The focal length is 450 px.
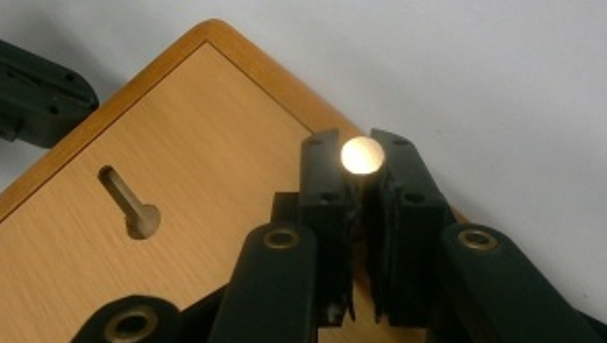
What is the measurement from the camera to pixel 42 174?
4.72 inches

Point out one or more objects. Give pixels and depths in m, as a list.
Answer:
- small round peg (362, 153): 0.089 m

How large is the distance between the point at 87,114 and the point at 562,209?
144 mm

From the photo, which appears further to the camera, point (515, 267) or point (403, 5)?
point (403, 5)

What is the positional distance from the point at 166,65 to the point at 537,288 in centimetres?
11.0

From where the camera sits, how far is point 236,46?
130 mm

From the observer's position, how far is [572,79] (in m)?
0.147

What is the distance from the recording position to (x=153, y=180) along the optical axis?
11.0 centimetres

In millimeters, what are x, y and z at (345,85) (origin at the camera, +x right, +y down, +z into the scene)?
(15, -31, 160)

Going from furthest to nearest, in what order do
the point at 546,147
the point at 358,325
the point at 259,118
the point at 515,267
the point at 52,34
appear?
the point at 52,34 > the point at 546,147 > the point at 259,118 > the point at 358,325 > the point at 515,267

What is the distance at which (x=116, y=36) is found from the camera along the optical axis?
190 mm

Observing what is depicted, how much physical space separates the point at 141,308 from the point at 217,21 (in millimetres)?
101

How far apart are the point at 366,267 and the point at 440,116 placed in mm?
78

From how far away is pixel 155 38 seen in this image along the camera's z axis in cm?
18.6

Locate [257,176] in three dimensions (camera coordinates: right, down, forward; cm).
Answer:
(-1.1, 0.1, 10.5)

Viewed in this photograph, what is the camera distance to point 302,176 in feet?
0.280

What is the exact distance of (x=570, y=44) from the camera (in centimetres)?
15.3
